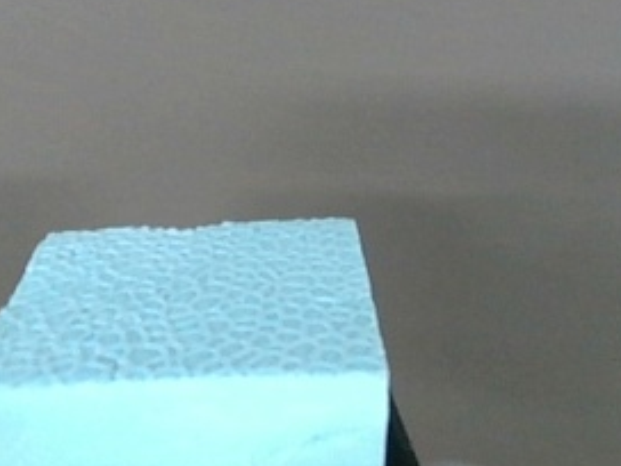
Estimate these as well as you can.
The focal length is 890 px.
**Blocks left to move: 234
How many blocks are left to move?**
234 blocks

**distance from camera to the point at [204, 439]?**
It's about 4.8 inches away.

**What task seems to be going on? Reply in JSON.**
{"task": "unclear, possibly handling the pale object in view"}

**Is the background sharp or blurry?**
The background is blurry.

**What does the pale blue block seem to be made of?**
Foam, likely polystyrene

